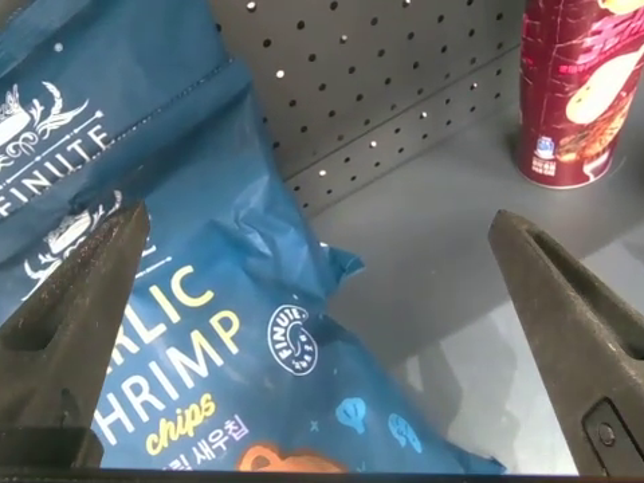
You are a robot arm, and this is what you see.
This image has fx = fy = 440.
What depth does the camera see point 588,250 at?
Point 588,250 sits about 32.1 cm away.

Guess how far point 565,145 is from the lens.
32.0 cm or so.

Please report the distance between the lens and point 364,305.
31.5 cm or so.

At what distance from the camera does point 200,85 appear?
Somewhere near 18.9 cm.

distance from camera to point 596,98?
Looks like 26.5 cm.

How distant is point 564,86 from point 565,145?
Looks like 7.5 cm.

